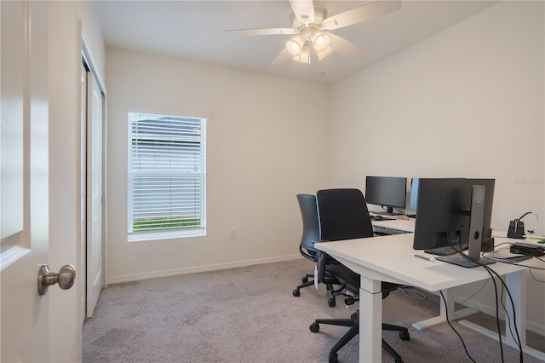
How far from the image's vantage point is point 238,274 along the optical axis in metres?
3.43

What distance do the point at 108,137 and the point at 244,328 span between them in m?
2.54

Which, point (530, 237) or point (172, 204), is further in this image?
point (172, 204)

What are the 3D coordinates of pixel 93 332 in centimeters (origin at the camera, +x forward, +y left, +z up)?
(214, 138, -117)

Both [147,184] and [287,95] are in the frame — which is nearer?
[147,184]

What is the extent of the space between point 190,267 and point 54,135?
2578mm

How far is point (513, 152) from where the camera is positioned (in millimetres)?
2277

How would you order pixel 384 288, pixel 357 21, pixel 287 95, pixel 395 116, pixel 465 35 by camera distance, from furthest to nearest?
pixel 287 95 > pixel 395 116 > pixel 465 35 > pixel 357 21 > pixel 384 288

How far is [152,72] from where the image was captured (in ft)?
11.0

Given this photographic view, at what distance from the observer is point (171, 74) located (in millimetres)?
3436

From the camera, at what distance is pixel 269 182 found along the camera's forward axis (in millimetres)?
3984

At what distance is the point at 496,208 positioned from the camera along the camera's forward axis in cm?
240

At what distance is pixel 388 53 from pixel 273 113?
163 cm

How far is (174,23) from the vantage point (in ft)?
8.71

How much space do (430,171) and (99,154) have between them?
341 cm

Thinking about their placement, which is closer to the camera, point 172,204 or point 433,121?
point 433,121

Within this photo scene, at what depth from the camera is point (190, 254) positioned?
3512 millimetres

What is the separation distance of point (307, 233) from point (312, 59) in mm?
2183

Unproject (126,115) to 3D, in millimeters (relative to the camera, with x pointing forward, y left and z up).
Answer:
(3244, 1710, 773)

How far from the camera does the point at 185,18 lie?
257 cm

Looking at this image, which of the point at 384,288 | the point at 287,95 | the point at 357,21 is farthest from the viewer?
the point at 287,95

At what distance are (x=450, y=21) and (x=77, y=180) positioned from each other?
3.38m

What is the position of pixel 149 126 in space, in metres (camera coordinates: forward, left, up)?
(3.39, 1.50, 0.67)
